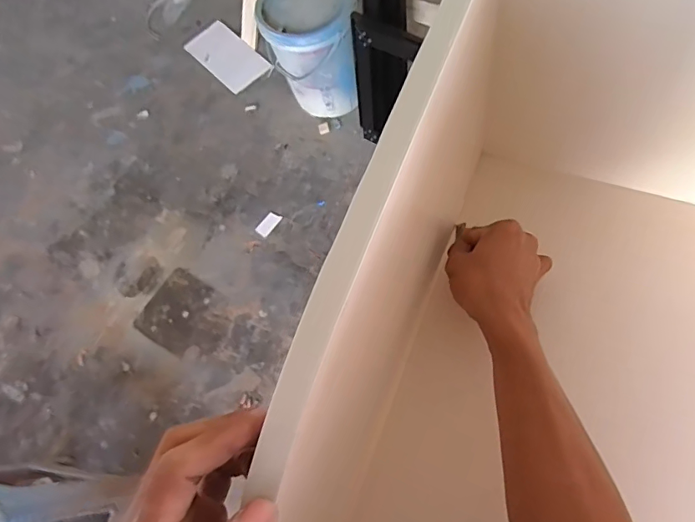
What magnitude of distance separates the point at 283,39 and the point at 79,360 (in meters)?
1.15

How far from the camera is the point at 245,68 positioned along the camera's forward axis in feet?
6.12

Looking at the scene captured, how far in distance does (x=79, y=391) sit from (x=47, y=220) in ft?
2.01

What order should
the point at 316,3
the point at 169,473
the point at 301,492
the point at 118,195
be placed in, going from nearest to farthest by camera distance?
the point at 169,473, the point at 301,492, the point at 316,3, the point at 118,195

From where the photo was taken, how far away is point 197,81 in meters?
1.90

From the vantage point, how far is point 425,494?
0.45m

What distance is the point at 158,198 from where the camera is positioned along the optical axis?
1.78 meters

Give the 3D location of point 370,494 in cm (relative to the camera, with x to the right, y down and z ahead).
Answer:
(2.3, 22.4, 44.9)

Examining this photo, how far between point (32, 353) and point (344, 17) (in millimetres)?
1431

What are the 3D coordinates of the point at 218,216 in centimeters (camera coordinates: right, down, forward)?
(-42.5, -14.4, 170.1)

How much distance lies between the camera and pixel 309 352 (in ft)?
0.76

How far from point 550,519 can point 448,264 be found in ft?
0.73

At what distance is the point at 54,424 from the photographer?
1.53 m

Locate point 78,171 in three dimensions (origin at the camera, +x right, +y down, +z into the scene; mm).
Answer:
(-912, -301, 1801)

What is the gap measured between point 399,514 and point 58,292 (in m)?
1.57

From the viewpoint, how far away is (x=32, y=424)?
1519 mm

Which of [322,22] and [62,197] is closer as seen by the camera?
[322,22]

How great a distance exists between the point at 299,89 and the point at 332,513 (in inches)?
59.32

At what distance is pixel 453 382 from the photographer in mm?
480

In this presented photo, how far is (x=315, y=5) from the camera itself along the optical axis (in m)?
1.46

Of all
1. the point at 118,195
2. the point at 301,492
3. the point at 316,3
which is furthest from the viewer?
the point at 118,195

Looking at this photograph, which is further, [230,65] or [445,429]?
[230,65]

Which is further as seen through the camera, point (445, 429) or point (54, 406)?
point (54, 406)
